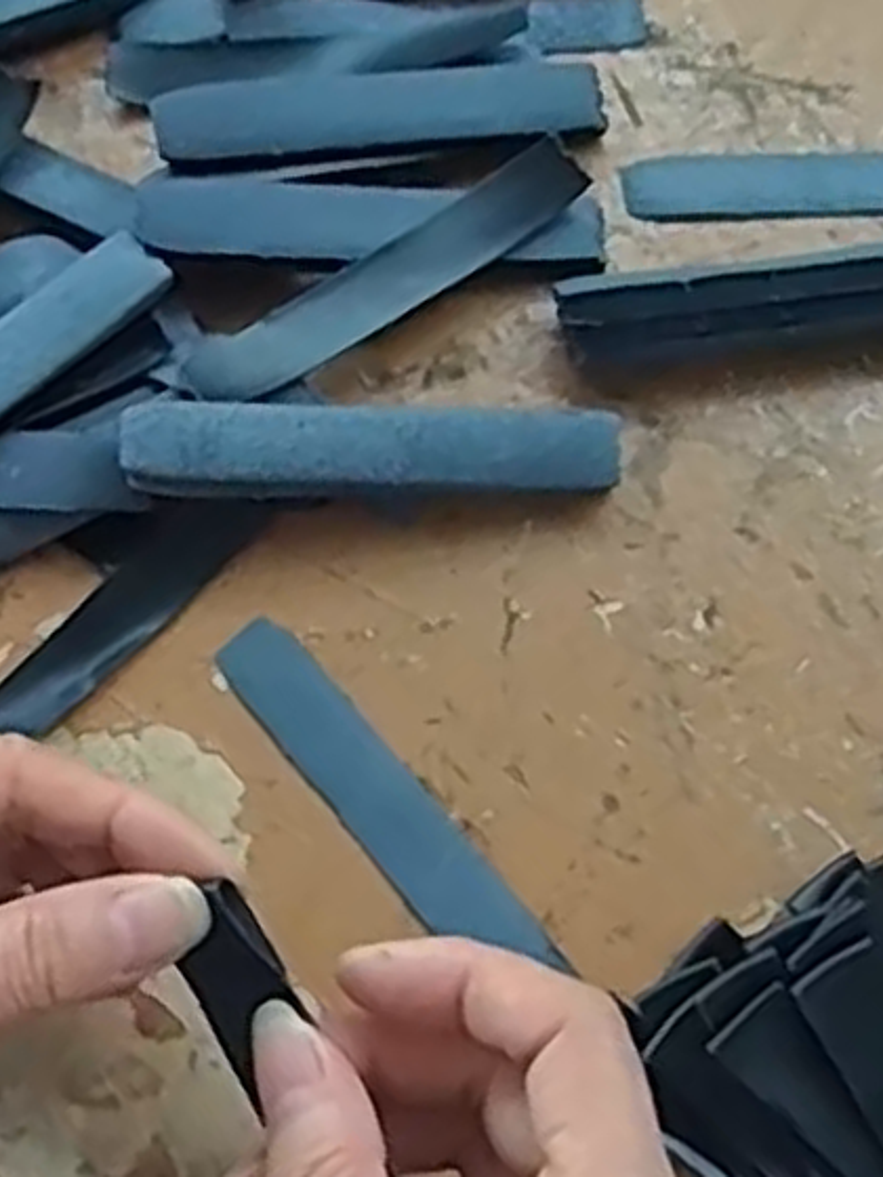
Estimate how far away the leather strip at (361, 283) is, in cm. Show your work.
Edges: (186, 391), (580, 165)
Physical span ≈ 11.3 cm
Span in the image = √((580 − 186)² + (391 − 165)²) = 454 px
Focal length ≈ 1380 px
Distance from the camera = focal length × physical span ÷ span in the image = 1380 × 11.3 ÷ 454 = 34.3 cm
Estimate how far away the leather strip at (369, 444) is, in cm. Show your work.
Edges: (116, 447), (622, 447)
Physical span ≈ 12.0 cm
Span in the image = 622 − 116 = 506 px
Distance from the camera = focal length × physical span ÷ span in the image = 1380 × 12.0 ÷ 506 = 32.7 cm
